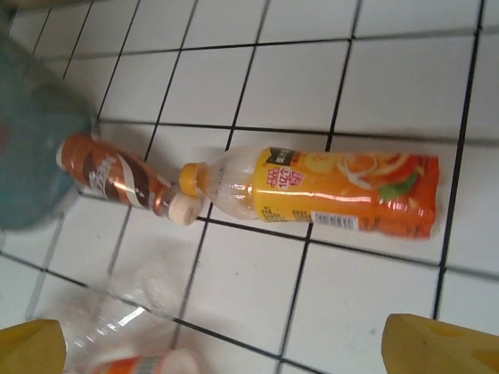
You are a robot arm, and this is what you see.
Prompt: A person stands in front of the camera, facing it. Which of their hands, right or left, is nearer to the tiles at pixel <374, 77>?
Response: left

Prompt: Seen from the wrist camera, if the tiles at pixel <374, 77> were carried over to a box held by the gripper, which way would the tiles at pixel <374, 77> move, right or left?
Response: left

